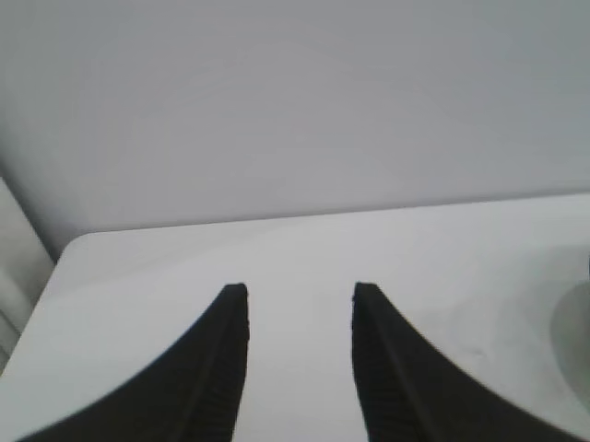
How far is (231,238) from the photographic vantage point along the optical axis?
616 mm

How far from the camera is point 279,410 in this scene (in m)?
0.430

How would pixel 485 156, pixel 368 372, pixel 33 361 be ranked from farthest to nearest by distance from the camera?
pixel 485 156 → pixel 33 361 → pixel 368 372

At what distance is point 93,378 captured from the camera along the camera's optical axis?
0.464 meters

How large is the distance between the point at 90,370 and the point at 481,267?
43.3cm

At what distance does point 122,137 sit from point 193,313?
0.221 m

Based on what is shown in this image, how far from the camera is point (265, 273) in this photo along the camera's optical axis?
0.565m

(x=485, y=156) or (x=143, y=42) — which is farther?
(x=485, y=156)

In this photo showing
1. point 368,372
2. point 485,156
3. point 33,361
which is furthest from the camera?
point 485,156

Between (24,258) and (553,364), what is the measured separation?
60.4cm

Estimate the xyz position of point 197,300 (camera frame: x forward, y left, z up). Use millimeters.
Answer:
(537, 116, -104)

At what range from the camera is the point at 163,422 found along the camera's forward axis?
0.211 feet

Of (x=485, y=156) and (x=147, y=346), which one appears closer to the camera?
(x=147, y=346)

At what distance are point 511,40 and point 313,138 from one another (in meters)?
0.235

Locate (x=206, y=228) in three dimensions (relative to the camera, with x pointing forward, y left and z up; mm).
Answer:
(636, 126, -27)

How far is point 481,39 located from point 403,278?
0.271m

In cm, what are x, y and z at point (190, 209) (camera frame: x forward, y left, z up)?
(63.0, 14.6, -0.1)

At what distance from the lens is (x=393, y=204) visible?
0.635 meters

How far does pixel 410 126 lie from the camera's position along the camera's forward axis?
0.567 m

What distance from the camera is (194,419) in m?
0.066

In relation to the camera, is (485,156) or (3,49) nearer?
(3,49)

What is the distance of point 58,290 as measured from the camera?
56.1 cm

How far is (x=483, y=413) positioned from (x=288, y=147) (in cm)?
52.1
